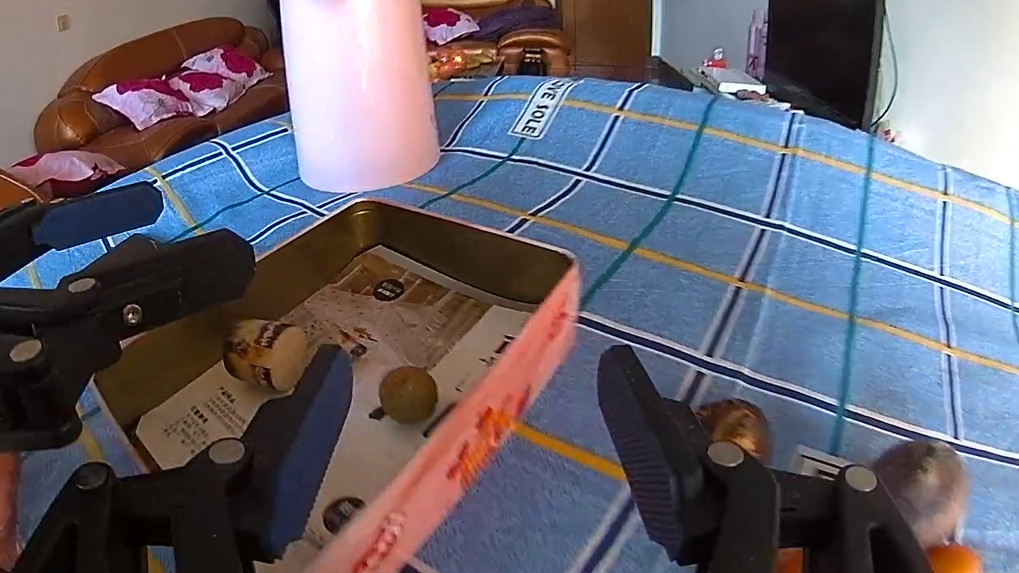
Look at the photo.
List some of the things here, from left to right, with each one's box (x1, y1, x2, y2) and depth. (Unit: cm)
pink floral pillow: [8, 150, 125, 187]; 109.4 cm
brown leather sofa: [34, 18, 287, 172]; 174.4 cm
pink floral pillow: [92, 78, 194, 131]; 188.4 cm
pink floral pillow: [169, 69, 251, 116]; 224.2 cm
pink floral pillow: [181, 46, 269, 87]; 258.3 cm
round brown ball: [378, 366, 438, 425]; 19.6 cm
pink floral pillow: [423, 7, 480, 46]; 327.8 cm

